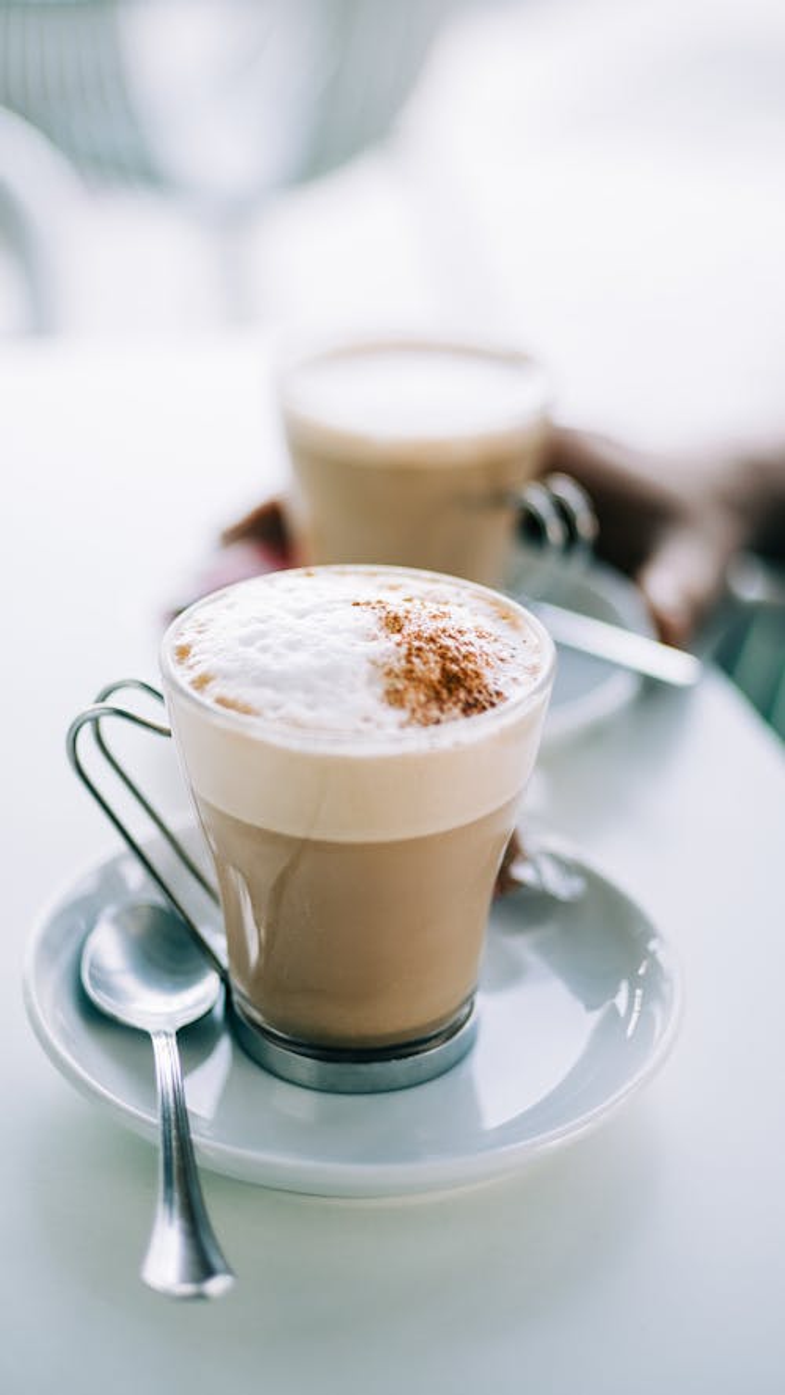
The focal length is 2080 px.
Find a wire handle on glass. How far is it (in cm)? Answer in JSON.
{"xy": [135, 791], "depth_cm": 48.3}
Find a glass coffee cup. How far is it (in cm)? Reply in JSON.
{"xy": [358, 802], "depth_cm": 43.1}
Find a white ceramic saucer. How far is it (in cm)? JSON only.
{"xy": [416, 1135], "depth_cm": 43.6}
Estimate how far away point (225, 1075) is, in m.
0.452
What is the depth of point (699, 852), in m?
0.565
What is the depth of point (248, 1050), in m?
0.461
